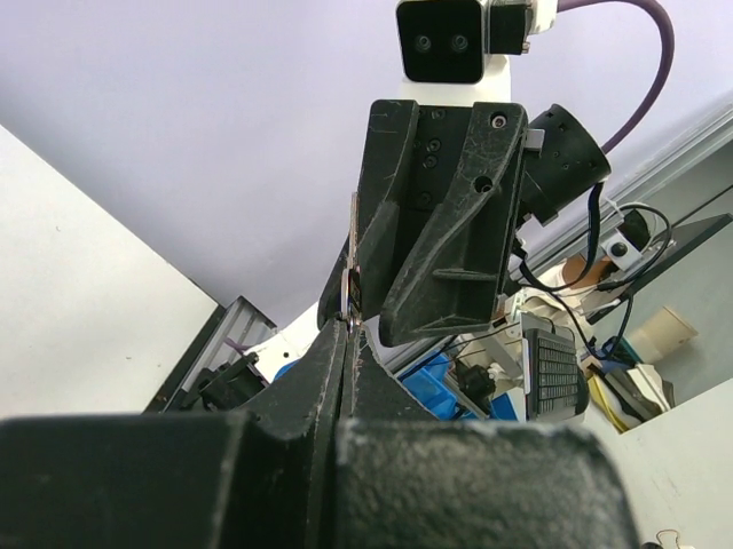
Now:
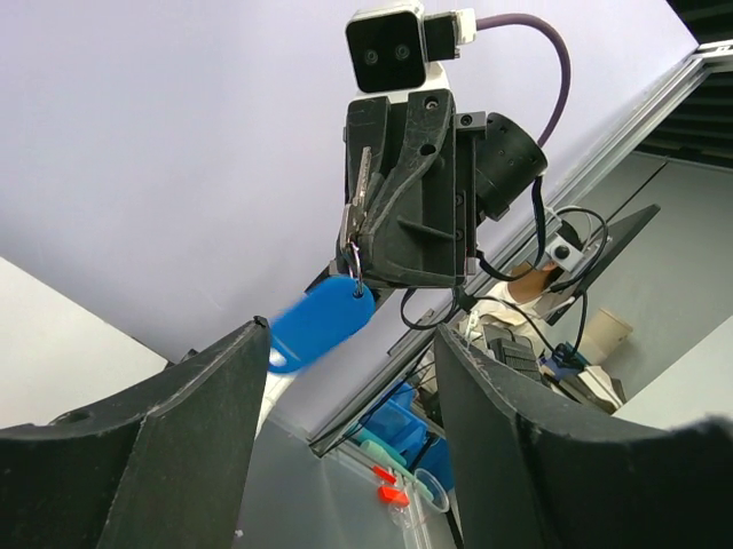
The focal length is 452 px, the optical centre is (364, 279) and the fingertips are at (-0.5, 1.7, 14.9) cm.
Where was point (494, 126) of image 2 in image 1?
[553, 122]
